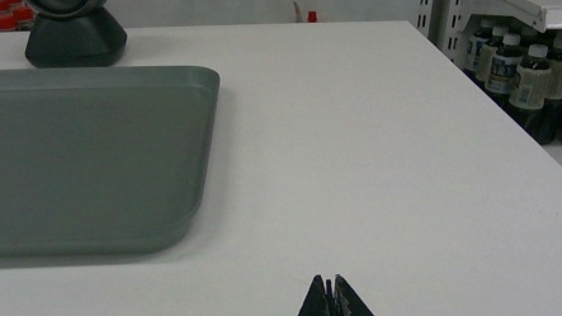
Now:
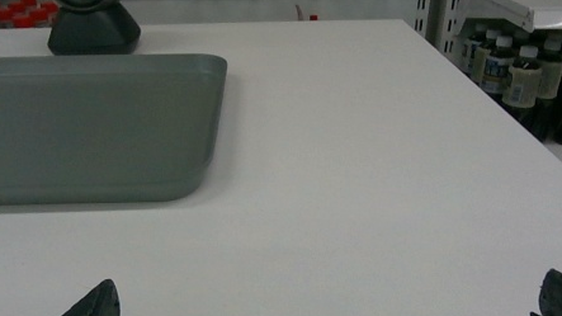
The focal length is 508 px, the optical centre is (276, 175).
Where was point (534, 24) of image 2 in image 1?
[546, 24]
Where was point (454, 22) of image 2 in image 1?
[459, 18]
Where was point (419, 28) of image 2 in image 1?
[422, 25]
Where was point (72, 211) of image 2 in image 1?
[42, 266]
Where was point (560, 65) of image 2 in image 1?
out of view
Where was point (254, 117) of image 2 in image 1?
[250, 141]
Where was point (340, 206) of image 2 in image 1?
[350, 258]
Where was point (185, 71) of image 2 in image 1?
[175, 85]
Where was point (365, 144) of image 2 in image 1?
[375, 174]
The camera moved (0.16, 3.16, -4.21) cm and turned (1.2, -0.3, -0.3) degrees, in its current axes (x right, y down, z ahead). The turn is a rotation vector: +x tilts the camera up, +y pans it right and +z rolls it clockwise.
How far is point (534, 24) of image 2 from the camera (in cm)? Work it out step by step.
Match in image 1: (546, 24)
Lens distortion: small
With the camera's turn undone = (546, 24) rotated by (-1.2, 0.3, 0.3) degrees = (549, 37)
Parallax in x = 549 - 534 = 15 px
Pixels from centre = 549 - 276 = 273 px
Depth = (focal length · move right - pixels from centre · move ahead) / parallax = (508 · 0.16 - 273 · (-4.21)) / 15 = (81.28 - (-1149.33)) / 15 = 1230.61 / 15 = 82.0 cm
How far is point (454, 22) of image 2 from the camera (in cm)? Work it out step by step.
Match in image 1: (459, 18)
Lens distortion: small
With the camera's turn undone = (459, 18) rotated by (-1.2, 0.3, 0.3) degrees = (462, 30)
Parallax in x = 462 - 454 = 8 px, too small to triangulate
Estimated depth ≈ 117.5 cm
